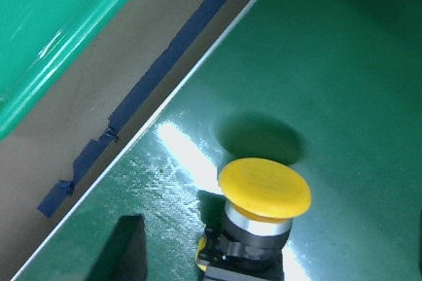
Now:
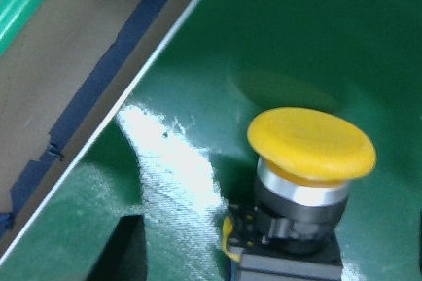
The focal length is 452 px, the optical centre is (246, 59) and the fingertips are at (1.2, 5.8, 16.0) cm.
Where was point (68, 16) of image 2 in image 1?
[133, 26]
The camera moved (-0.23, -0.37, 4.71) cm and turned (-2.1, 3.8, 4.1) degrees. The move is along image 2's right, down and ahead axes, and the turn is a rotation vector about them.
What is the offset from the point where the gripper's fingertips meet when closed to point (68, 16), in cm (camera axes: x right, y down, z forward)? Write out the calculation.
In image 1: (133, 26)
Lens distortion: small
Corrected for the turn = (133, 26) rotated by (2.1, -3.8, -4.1) degrees = (97, 18)
Shift in x = 97 - 68 = 29 px
Pixels from centre = 97 - 246 = -149 px
Depth = (focal length * move right - pixels from centre * move ahead) / shift = (452 * (-0.23) - (-149) * 4.71) / 29 = (-103.96 - (-701.79)) / 29 = 597.83 / 29 = 20.6 cm
Right of the camera = (x - centre x) * depth / focal length = (68 - 246) * 20.6 / 452 = -8.1 cm
Down from the camera = (y - centre y) * depth / focal length = (16 - 59) * 20.6 / 452 = -2.0 cm
From the fingertips = (right, down, depth) - fingertips = (-8.1, -2.0, 20.6) - (1.2, 5.8, 16.0) = (-9.3, -7.8, 4.6) cm
Between the fingers? no
